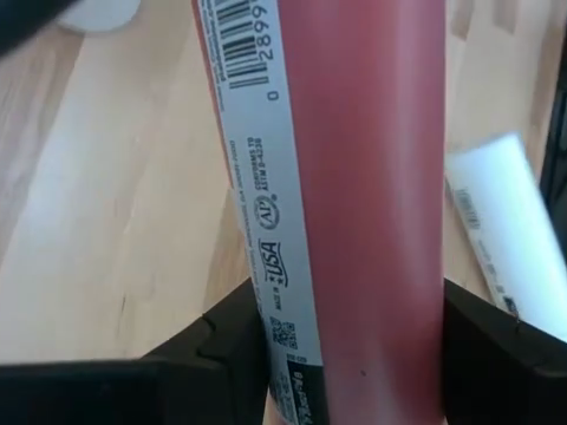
Q: Between point [448, 333] and point [173, 24], which is at greater depth?
A: point [173, 24]
Q: Between point [26, 308] and point [536, 115], which is at greater depth?
A: point [536, 115]
Q: What distance is point [243, 255] from the camera at?
A: 0.216 m
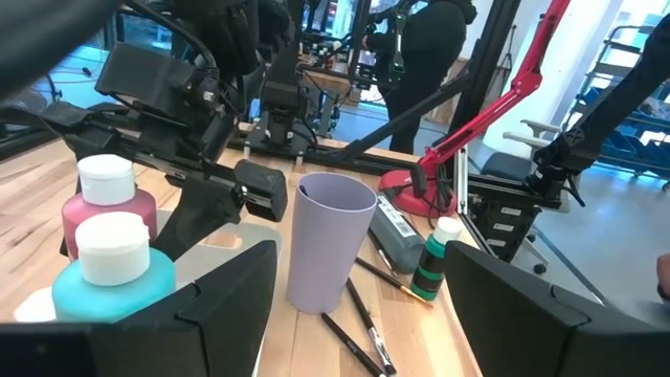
Q: Between point [646, 230] and point [128, 54], which is at greater depth?
A: point [646, 230]
Q: Between point [227, 324] and point [523, 225], which is at greater depth?
A: point [523, 225]
Q: What distance is point [373, 254] from the camera at?
A: 0.461 m
